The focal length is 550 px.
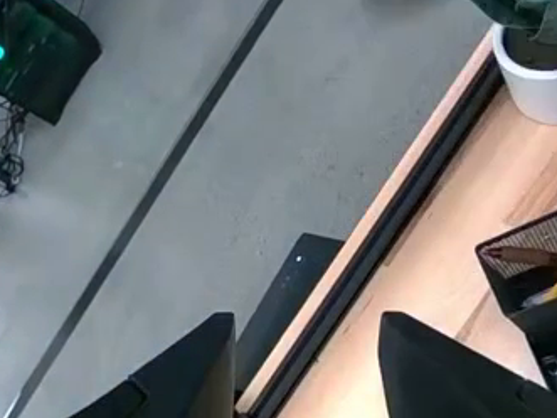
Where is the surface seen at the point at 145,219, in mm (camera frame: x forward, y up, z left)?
(2089, -44, 514)

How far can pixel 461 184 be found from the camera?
0.508m

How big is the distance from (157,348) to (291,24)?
1255 millimetres

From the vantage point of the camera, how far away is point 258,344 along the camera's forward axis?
0.949m

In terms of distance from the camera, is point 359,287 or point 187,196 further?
point 187,196

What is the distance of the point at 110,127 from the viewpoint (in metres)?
2.432

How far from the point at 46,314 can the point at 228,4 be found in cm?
148.8

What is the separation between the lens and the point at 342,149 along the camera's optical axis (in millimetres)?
1707

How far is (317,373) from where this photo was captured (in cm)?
51.4

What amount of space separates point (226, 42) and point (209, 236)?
0.824 metres

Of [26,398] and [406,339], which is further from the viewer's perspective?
[26,398]

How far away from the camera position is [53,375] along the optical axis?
2.046 m

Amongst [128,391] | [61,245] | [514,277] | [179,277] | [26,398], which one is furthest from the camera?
[61,245]

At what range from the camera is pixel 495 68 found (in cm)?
51.2

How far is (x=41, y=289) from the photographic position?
2.281 m

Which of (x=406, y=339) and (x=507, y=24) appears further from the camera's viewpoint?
(x=507, y=24)

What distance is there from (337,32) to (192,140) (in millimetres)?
658

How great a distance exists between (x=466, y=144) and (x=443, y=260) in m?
0.114

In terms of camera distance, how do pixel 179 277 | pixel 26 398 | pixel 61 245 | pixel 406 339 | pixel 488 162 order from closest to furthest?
pixel 406 339 < pixel 488 162 < pixel 179 277 < pixel 26 398 < pixel 61 245

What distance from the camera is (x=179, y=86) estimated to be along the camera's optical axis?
226.6cm

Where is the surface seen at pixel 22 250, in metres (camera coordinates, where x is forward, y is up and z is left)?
(2.460, -0.190, 1.180)

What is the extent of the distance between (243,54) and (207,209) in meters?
0.634

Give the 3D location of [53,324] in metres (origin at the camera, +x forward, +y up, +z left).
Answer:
(2.158, -0.469, 0.919)
